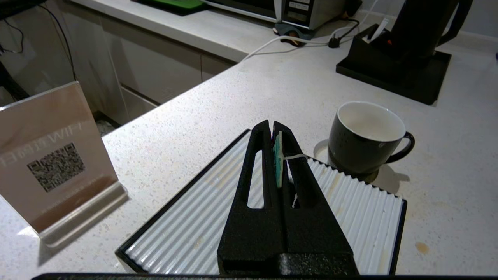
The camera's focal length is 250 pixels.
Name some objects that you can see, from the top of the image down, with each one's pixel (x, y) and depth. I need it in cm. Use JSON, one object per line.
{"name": "black electric kettle", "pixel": [418, 28], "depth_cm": 67.0}
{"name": "black mug", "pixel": [363, 137], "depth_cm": 31.3}
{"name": "QR code sign", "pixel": [58, 167], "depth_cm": 26.1}
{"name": "white ridged tray", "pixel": [184, 236], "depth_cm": 14.4}

